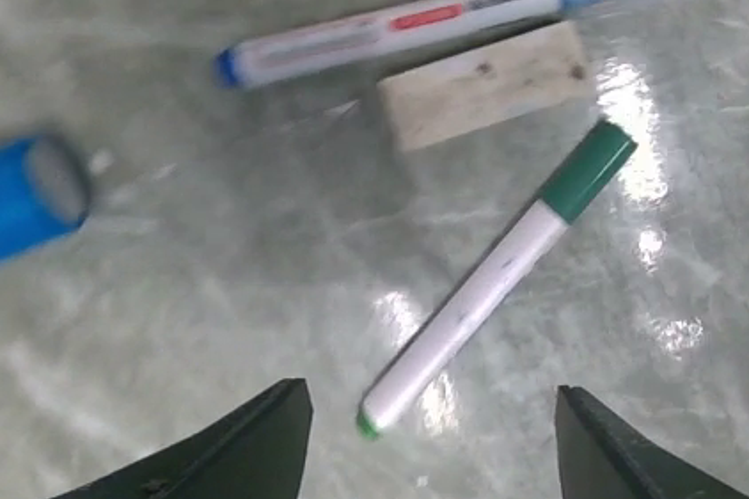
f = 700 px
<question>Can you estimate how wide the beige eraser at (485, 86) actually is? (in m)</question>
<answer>0.020 m.</answer>
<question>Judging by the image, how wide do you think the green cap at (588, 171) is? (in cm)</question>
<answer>1.4 cm.</answer>
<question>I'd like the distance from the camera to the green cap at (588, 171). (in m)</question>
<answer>0.204 m.</answer>
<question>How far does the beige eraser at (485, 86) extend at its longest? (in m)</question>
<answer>0.055 m.</answer>
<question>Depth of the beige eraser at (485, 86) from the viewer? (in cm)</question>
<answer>18.6 cm.</answer>
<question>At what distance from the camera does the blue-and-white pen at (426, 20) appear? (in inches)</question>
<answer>7.1 in.</answer>
